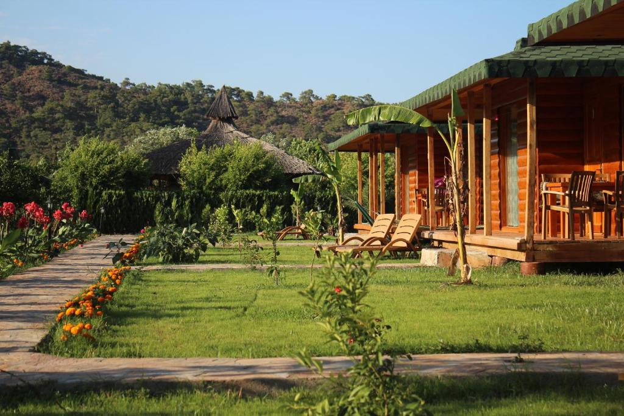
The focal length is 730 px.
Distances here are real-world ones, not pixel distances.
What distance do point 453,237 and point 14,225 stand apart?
923cm

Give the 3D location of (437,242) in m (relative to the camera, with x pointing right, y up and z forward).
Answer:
(2.70, -0.73, 15.65)

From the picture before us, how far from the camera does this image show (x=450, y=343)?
216 inches

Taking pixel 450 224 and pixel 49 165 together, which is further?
pixel 49 165

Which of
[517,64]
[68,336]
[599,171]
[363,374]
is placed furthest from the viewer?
[599,171]

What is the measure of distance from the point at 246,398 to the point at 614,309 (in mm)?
4260

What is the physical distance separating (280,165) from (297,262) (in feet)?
78.5

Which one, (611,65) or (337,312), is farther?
(611,65)

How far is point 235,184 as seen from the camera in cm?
3042

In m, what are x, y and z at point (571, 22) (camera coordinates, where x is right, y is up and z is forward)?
(2.09, 1.49, 5.88)

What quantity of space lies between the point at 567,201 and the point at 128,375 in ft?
26.9

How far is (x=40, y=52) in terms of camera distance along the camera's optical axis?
243 feet

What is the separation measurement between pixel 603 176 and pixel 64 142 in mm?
59184

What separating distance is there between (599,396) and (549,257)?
6.55 m

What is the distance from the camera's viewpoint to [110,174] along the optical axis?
93.9 ft

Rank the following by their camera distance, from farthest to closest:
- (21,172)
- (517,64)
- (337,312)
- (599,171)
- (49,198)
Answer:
(21,172) > (49,198) > (599,171) > (517,64) > (337,312)

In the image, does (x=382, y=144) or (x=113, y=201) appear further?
(x=113, y=201)

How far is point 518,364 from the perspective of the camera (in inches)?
182

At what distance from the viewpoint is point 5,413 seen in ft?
13.1

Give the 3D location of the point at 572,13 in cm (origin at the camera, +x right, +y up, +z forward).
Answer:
(210, 157, 587)

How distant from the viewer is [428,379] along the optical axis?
4434 mm

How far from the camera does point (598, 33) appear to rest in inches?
261

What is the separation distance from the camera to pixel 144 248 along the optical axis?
14703 mm
